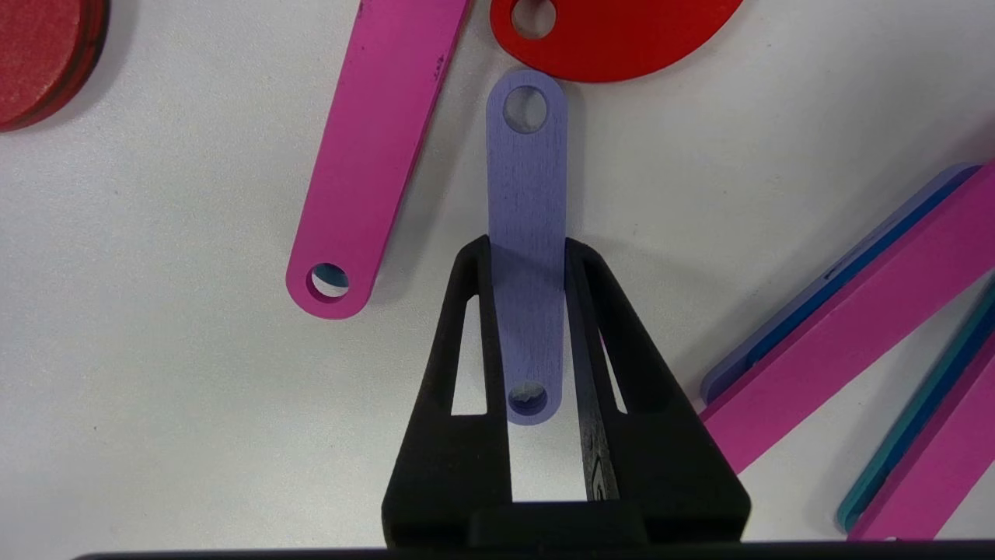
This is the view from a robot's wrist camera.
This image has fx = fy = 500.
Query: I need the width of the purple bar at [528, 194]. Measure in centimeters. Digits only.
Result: 1.7
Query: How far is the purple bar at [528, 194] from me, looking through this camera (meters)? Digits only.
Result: 0.112
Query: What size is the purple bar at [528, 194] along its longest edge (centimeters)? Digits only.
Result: 8.5
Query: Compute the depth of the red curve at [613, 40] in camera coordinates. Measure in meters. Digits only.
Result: 0.105
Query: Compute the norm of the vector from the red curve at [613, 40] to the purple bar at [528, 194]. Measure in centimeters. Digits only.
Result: 3.7
